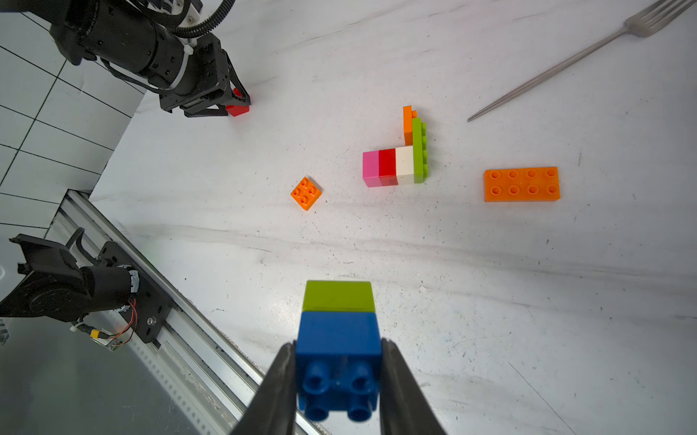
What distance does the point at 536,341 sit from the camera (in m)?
0.230

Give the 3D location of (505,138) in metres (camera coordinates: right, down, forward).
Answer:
(0.188, -0.084, 0.276)

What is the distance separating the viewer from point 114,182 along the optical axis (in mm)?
489

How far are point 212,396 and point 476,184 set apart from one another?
415 mm

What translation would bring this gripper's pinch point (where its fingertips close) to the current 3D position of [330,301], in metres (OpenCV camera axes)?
(-0.005, -0.017, 0.011)

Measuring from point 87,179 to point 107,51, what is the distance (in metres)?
0.478

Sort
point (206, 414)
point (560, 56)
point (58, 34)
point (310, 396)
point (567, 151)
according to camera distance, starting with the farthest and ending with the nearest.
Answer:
point (206, 414) → point (560, 56) → point (567, 151) → point (58, 34) → point (310, 396)

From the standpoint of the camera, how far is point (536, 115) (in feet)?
0.890

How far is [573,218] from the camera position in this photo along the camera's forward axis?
24.1 centimetres

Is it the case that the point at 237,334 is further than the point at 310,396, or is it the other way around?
the point at 237,334

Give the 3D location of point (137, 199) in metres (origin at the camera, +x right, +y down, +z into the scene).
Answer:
(-0.377, -0.032, 0.456)

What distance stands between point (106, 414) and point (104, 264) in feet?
0.718

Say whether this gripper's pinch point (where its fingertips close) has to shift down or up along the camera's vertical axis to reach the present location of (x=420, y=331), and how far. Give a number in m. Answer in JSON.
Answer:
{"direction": "down", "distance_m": 0.063}

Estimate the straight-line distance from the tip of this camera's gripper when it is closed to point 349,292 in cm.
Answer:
2.5

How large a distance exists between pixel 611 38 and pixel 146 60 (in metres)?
0.489

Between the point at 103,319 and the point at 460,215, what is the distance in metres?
0.585

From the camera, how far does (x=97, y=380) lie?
395 millimetres

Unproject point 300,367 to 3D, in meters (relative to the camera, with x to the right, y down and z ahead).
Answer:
(-0.014, 0.049, 0.085)

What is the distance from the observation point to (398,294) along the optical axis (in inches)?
10.90

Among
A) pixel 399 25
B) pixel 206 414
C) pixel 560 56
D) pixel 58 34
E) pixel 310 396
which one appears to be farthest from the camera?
pixel 399 25

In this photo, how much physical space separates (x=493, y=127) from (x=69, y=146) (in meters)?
0.768

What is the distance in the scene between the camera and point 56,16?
193mm

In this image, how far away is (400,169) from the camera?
0.276 m

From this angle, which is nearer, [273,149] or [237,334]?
[237,334]

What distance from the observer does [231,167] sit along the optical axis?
39.7cm

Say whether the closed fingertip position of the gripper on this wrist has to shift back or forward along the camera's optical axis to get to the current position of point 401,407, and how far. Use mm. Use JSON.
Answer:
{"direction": "back", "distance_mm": 30}

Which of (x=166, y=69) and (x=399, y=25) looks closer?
(x=166, y=69)
